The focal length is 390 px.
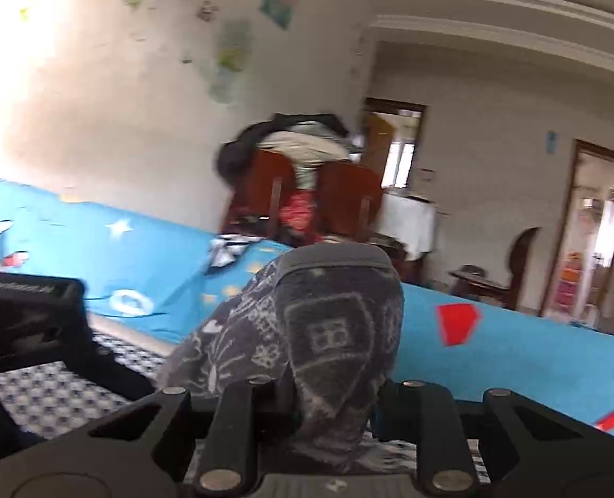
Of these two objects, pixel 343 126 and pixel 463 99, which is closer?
pixel 343 126

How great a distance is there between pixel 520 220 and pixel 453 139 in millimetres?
1139

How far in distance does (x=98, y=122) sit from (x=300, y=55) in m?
1.53

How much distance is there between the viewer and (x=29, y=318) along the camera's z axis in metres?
0.15

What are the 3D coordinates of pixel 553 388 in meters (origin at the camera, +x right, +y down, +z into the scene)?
(0.332, 0.186, 0.436)

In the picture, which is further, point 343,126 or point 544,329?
point 343,126

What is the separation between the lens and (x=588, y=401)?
1.374 feet

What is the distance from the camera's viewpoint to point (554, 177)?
11.665 feet

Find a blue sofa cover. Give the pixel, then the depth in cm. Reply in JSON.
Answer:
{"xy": [534, 354], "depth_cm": 45.5}

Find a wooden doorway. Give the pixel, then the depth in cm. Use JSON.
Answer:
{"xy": [603, 222], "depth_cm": 347.4}

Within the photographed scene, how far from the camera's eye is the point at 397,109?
4.30 metres

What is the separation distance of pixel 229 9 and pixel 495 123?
318.9 centimetres

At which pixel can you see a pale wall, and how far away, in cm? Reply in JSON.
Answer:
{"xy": [131, 79], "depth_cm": 139.2}

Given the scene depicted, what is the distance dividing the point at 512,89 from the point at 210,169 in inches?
137.60

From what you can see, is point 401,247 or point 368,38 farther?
point 368,38

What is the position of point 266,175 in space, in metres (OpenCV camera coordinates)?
(-0.198, -0.356, 1.904)

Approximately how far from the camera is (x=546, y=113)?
3.54 metres

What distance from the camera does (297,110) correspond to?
2531mm

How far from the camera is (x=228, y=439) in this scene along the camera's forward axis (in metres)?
0.07

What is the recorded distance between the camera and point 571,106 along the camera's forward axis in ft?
11.15
